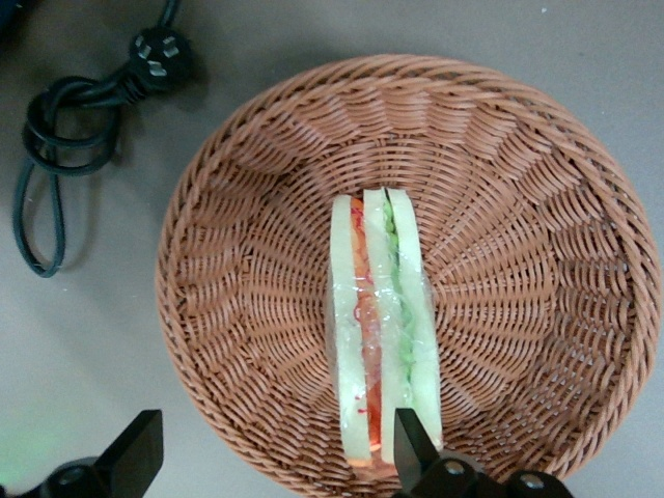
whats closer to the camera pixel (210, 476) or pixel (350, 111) pixel (350, 111)
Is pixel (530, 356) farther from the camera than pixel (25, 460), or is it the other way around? pixel (25, 460)
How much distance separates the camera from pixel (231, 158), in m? 0.235
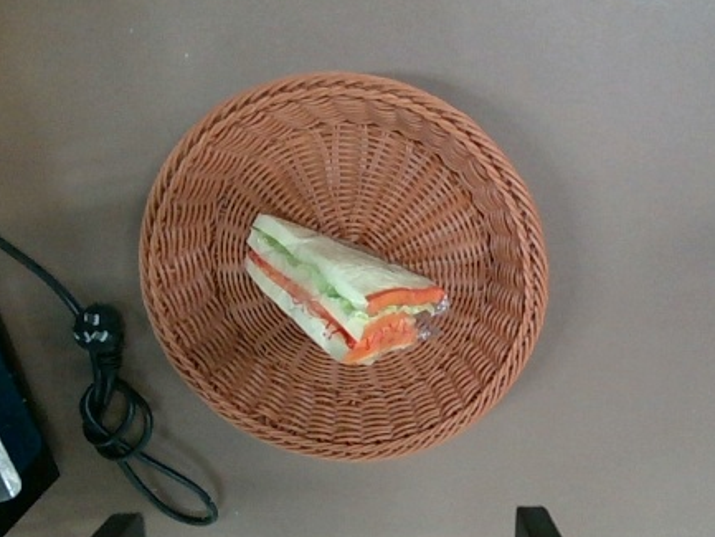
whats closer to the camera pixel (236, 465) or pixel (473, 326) pixel (473, 326)
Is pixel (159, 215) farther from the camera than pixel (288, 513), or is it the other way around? pixel (288, 513)
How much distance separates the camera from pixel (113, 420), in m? 0.595
